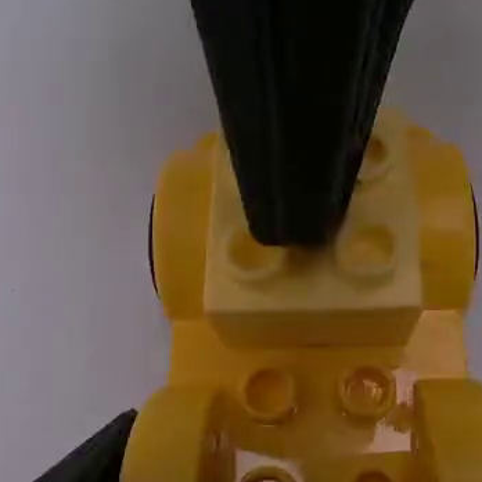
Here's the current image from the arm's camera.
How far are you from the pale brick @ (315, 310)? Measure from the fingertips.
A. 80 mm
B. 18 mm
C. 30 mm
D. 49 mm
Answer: C. 30 mm
